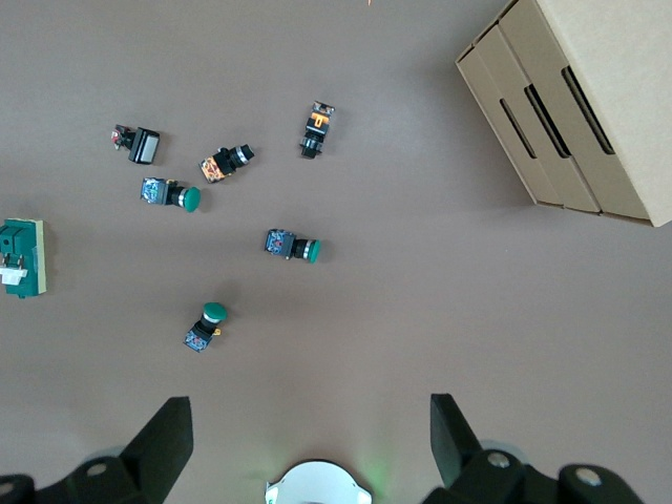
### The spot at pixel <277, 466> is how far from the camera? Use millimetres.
721 mm

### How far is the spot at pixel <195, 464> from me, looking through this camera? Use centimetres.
72.6 cm

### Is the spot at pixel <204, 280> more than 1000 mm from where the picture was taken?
No

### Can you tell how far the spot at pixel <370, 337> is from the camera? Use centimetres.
66.5 cm

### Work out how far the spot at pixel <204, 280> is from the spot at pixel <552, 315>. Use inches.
22.1 in

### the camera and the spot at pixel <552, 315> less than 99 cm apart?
Yes

